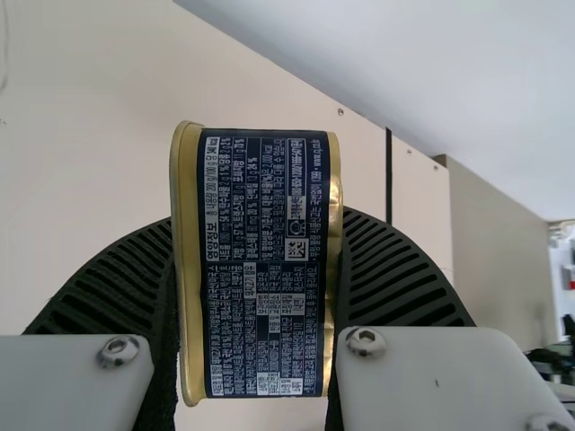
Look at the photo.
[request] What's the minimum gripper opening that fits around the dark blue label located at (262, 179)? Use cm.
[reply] 3.6 centimeters
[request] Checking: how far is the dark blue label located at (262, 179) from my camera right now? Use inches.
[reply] 3.9 inches
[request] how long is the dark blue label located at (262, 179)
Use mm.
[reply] 82 millimeters
